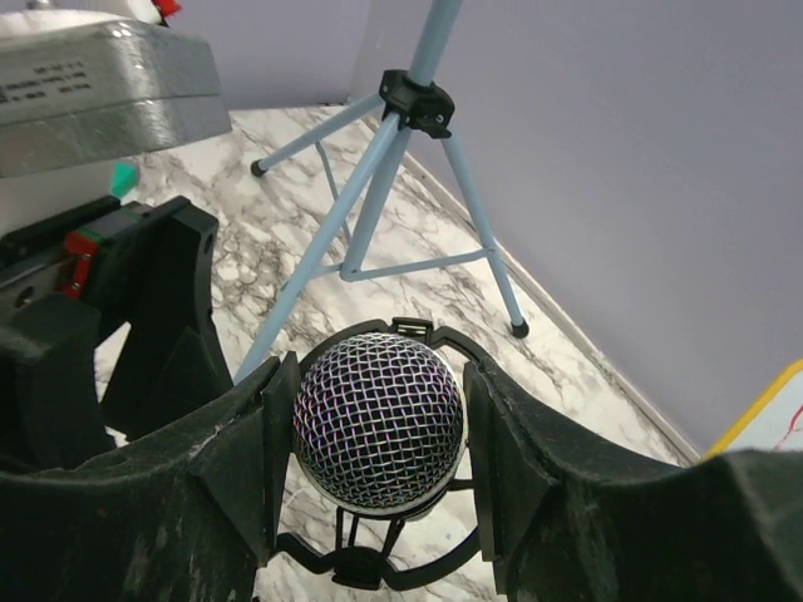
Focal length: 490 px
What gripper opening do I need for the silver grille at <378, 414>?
4.6 centimetres
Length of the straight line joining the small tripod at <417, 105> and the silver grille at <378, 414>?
28.9 centimetres
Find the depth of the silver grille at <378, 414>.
12.7 centimetres
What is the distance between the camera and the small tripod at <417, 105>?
35.8 centimetres
